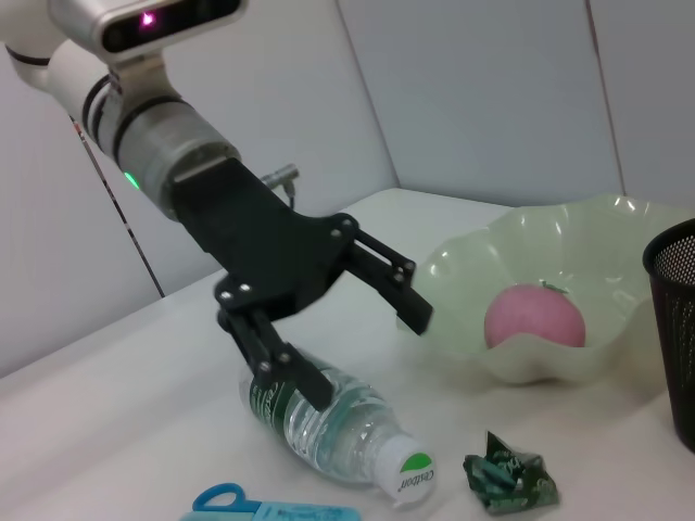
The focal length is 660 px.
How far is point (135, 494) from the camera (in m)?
0.471
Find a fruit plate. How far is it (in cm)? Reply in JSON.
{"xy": [582, 246], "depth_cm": 52.9}
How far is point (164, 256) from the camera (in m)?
0.872
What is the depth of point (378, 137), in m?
0.947
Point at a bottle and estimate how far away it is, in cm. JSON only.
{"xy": [353, 442], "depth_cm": 37.3}
